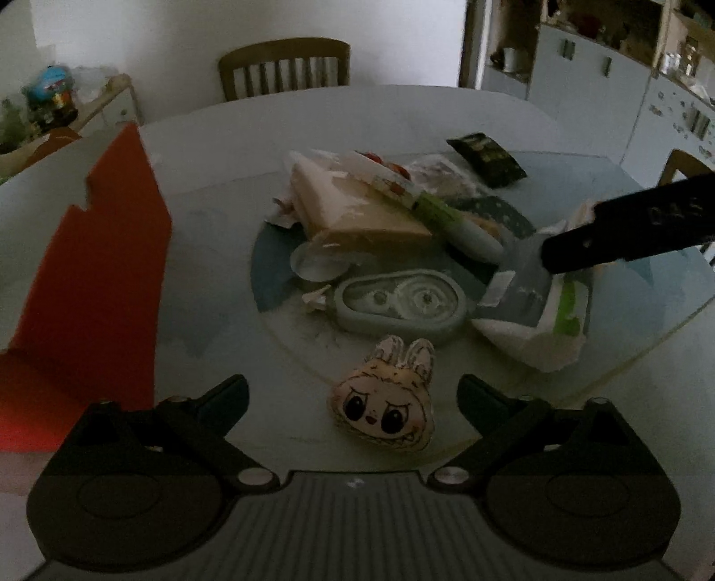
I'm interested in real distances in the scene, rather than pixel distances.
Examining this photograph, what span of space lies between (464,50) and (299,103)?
2956mm

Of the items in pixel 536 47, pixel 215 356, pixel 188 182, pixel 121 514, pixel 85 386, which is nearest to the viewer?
pixel 121 514

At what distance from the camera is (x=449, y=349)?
0.638 feet

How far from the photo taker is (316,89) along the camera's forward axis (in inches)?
20.11

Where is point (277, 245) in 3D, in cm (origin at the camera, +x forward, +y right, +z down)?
(25.2, -5.9, -4.0)

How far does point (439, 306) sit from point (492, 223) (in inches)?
3.96

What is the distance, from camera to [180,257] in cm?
24.7

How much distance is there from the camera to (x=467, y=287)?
0.225 m

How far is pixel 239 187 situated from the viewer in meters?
0.308

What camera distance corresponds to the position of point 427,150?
0.356 m

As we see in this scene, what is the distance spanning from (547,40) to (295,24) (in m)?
1.956

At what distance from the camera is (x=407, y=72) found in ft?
3.649

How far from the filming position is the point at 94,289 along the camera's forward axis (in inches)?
5.41

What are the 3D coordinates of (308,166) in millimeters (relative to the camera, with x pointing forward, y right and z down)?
(244, -35, -101)

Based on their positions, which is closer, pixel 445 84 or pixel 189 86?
pixel 189 86

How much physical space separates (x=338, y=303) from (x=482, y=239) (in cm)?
11.6

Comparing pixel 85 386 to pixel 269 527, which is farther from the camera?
pixel 85 386

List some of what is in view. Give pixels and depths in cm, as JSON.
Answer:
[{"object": "round table", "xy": [447, 107], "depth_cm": 46.5}, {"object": "black packet", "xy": [486, 159], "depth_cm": 30.2}, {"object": "red cardboard box", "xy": [90, 277], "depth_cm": 13.3}, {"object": "grey tape dispenser", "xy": [397, 304], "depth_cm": 19.8}, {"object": "beige wedge box", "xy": [352, 209], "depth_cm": 21.6}, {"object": "cream bunny-face plush", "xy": [384, 402], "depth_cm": 13.8}]
